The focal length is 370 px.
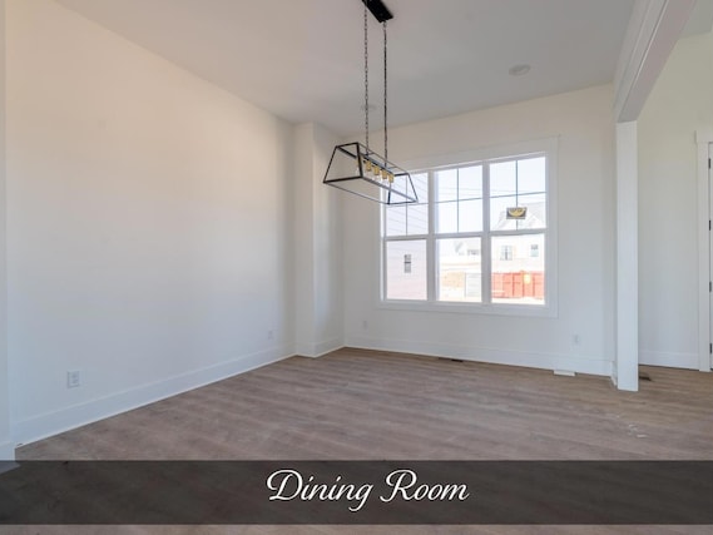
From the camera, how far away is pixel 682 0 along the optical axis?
1931mm

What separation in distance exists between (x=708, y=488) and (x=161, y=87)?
496 centimetres

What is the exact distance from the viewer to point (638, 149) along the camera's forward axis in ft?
14.0

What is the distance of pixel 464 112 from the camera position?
4.72m

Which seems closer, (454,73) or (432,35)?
(432,35)

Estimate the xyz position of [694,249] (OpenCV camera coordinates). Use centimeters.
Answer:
(383, -20, 407)

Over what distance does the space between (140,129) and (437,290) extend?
3783 millimetres

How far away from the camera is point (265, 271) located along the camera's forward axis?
475 centimetres

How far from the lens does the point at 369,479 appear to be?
2135 millimetres

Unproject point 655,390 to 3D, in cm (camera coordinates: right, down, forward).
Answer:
(285, 117, 343)

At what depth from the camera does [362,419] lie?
2.96 metres

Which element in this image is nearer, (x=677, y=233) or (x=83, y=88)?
(x=83, y=88)

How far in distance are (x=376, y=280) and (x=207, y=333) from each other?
239 centimetres

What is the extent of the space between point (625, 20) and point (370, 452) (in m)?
3.82

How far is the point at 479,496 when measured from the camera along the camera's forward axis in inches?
76.5

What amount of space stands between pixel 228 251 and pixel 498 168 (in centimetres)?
343

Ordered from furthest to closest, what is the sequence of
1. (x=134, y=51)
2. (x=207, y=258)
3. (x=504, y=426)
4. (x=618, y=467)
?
(x=207, y=258), (x=134, y=51), (x=504, y=426), (x=618, y=467)

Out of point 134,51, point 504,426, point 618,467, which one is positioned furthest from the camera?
point 134,51

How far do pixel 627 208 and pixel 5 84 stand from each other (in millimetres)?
4960

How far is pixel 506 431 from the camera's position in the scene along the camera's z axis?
268cm

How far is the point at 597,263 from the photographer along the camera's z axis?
4.03 m

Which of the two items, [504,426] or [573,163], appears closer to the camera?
[504,426]

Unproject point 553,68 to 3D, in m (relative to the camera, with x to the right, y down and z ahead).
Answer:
(1.97, -1.99, 3.64)
